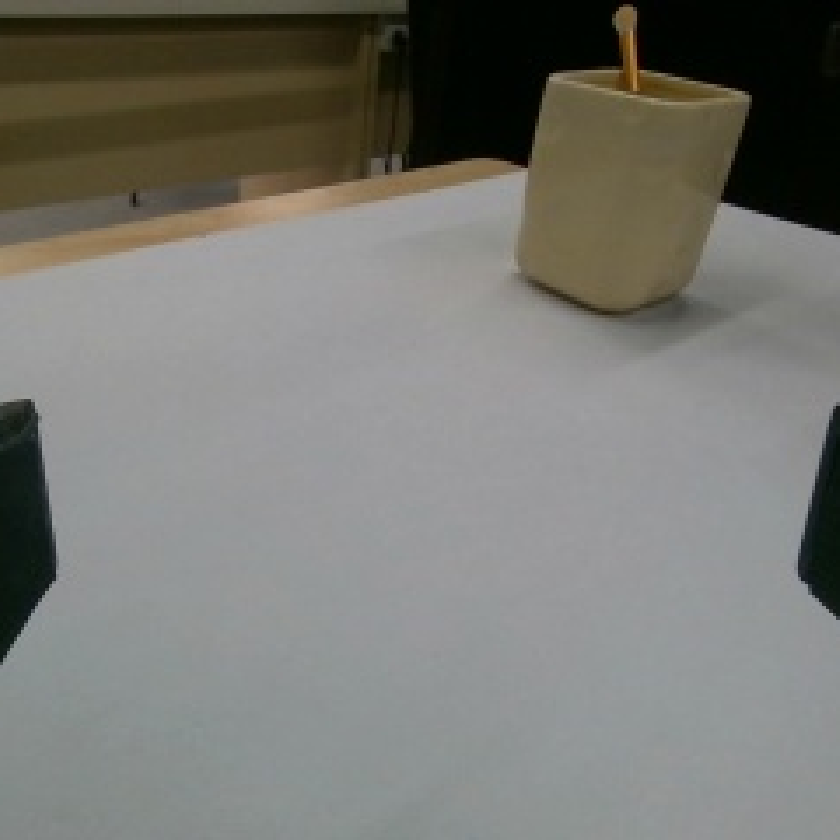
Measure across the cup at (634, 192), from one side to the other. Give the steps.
True span ≈ 10.2 cm
Edges: (529, 166), (716, 213)
Span in pixels = √((716 − 529)² + (213 − 166)²) = 193 px
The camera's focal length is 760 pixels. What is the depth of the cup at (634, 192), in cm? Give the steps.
Distance from the camera = focal length × true span ÷ span in pixels = 760 × 10.2 ÷ 193 = 40.2 cm
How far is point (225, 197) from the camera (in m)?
2.695
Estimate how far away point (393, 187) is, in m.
0.658
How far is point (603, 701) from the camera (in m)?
0.205
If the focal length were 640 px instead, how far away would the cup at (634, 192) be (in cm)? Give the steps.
Distance from the camera = focal length × true span ÷ span in pixels = 640 × 10.2 ÷ 193 = 33.8 cm
